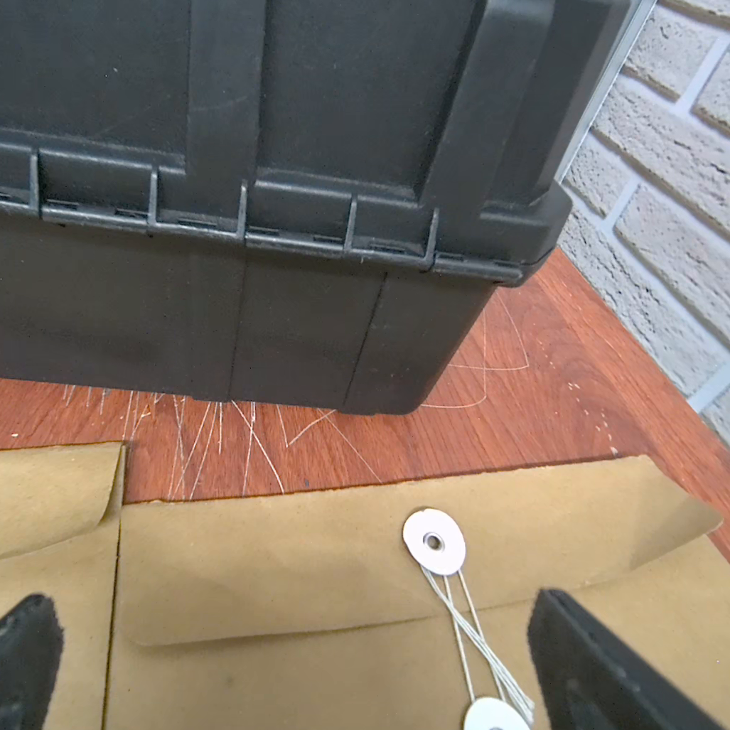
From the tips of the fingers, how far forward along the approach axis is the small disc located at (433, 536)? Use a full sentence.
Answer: The forward distance from the fingertips along the approach axis to the small disc located at (433, 536) is 0.078 metres.
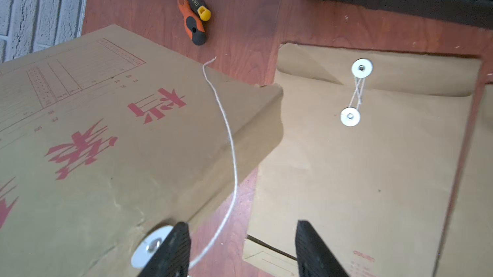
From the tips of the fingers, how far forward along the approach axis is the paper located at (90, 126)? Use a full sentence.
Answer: The forward distance from the fingertips along the approach axis to the paper located at (90, 126) is 0.070 metres.
